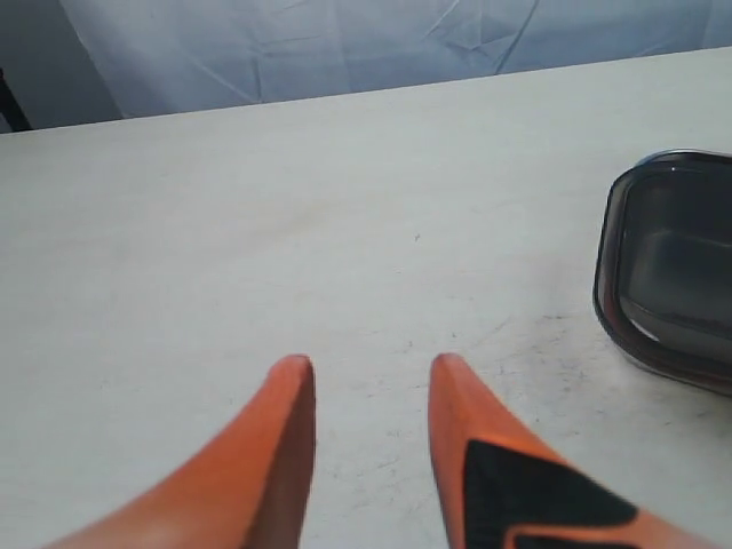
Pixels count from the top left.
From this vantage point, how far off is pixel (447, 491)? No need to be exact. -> 101 mm
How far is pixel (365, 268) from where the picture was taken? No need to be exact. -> 427 mm
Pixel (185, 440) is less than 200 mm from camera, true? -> no
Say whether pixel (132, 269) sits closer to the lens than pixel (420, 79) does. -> yes
